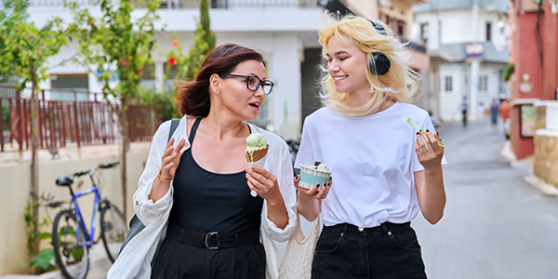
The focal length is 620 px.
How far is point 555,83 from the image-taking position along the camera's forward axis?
662 inches

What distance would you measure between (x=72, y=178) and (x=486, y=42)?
47.2m

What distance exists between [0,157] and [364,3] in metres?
23.8

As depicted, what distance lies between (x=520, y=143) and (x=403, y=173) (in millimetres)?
16726

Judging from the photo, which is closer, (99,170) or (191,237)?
(191,237)

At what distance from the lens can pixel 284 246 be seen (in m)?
7.45

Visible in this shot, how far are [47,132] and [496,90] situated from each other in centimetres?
4770

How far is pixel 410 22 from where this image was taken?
37969 millimetres

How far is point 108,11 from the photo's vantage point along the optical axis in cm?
768

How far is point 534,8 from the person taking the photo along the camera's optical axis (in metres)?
17.7

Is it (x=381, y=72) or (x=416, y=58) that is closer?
(x=381, y=72)

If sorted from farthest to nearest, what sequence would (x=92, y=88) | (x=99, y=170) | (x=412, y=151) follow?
1. (x=92, y=88)
2. (x=99, y=170)
3. (x=412, y=151)

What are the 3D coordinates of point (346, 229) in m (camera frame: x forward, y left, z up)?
(2.77, -0.30, -0.40)

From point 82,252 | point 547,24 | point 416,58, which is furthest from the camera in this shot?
point 416,58

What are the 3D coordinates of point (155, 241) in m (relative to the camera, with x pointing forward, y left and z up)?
(2.86, 0.57, -0.47)

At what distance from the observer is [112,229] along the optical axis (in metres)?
7.85

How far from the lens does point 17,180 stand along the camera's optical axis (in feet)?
22.0

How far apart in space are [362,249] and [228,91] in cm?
95

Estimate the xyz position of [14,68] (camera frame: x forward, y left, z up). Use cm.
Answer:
(679, 289, 78)

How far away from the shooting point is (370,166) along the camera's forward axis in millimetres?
2766

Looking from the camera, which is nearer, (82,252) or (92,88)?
(82,252)

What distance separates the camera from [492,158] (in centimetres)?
1994

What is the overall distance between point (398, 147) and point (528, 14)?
16.9 m
